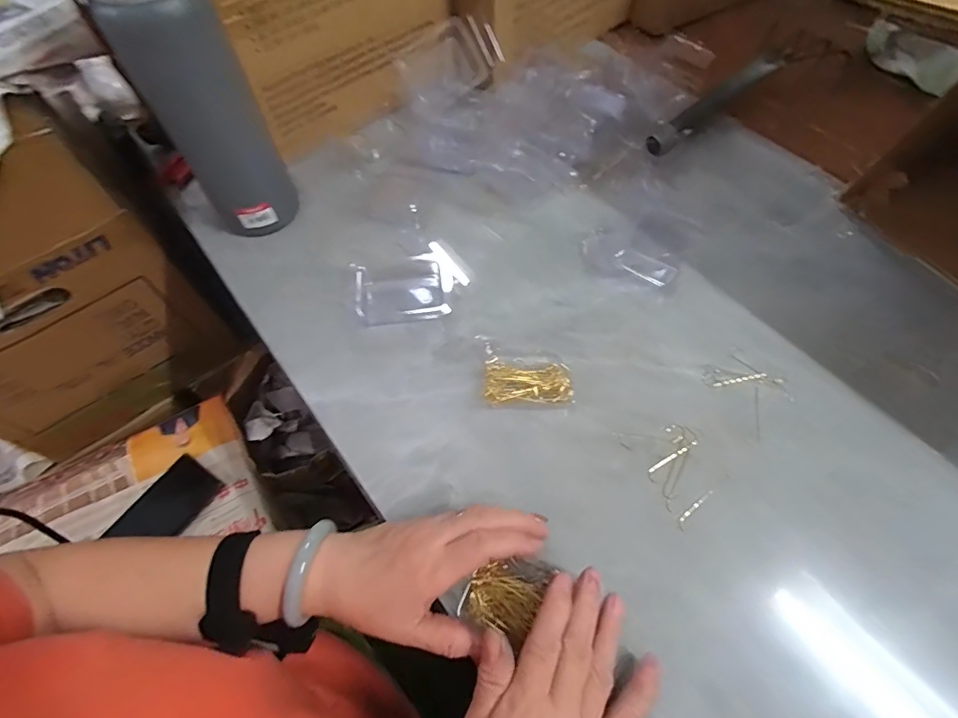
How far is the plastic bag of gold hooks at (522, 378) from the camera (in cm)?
40.8
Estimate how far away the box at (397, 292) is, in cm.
46.2
